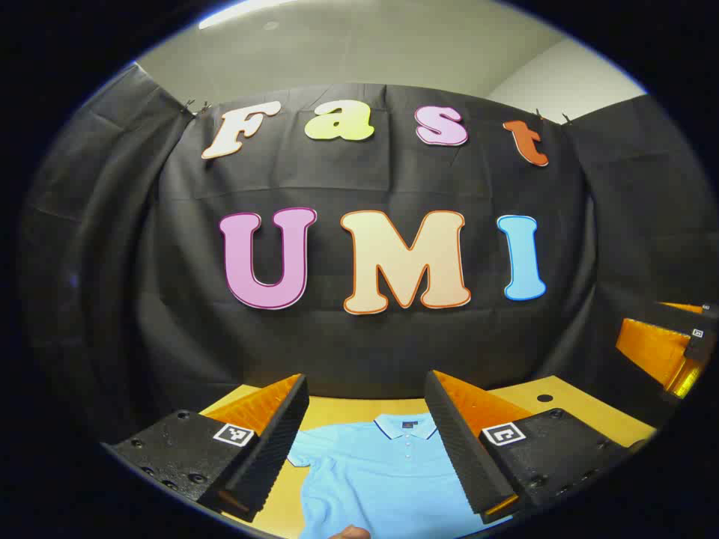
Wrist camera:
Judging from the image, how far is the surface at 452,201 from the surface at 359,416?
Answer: Roughly 714 millimetres.
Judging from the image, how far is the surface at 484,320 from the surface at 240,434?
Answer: Roughly 651 millimetres.
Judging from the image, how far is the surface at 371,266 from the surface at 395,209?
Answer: Roughly 191 millimetres.
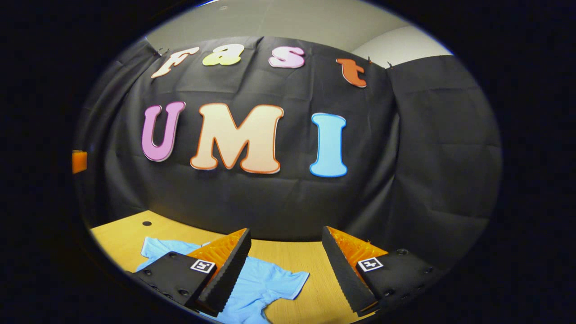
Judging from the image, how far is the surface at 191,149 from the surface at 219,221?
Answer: Roughly 354 millimetres.
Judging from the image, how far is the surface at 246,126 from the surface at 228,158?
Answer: Roughly 156 millimetres.
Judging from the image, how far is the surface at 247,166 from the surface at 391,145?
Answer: Roughly 785 millimetres.
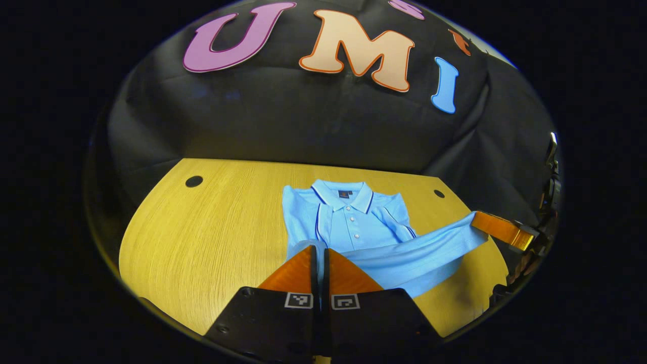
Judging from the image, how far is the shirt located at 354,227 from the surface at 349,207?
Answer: Roughly 64 millimetres.
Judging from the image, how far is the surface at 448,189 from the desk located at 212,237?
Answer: Roughly 797 millimetres.
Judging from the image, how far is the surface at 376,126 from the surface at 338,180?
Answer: Roughly 216 millimetres.
